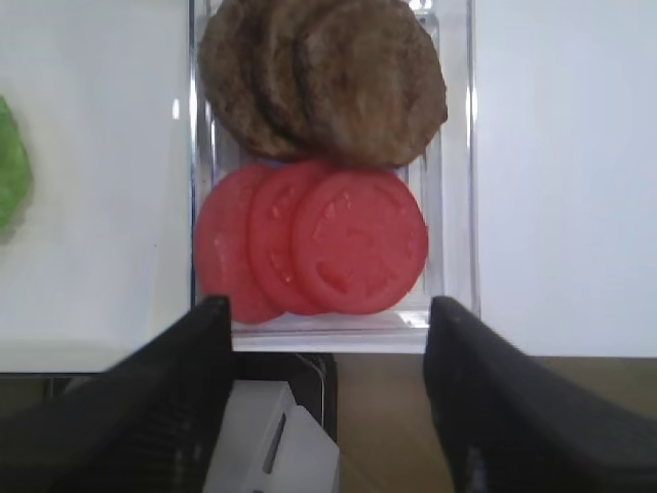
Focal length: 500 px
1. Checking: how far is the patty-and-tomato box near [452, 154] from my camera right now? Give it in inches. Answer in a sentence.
The camera depth at the patty-and-tomato box near [452, 154] is 12 inches.
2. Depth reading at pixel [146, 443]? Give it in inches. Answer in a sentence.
Seen from the camera, pixel [146, 443] lies at a depth of 3 inches.
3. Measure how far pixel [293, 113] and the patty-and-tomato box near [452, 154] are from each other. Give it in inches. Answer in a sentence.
Between pixel [293, 113] and the patty-and-tomato box near [452, 154], the distance is 4 inches.
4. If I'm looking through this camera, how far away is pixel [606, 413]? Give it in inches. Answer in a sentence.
Measured from the camera, pixel [606, 413] is 3 inches away.
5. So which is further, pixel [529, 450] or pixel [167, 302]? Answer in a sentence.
Comparing pixel [167, 302] and pixel [529, 450], the more distant object is pixel [167, 302].
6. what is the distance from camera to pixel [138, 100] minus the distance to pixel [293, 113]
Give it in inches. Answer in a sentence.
How much farther pixel [138, 100] is than pixel [293, 113] from the camera: 2 inches.
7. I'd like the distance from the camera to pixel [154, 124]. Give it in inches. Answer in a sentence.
The distance from the camera to pixel [154, 124] is 12 inches.
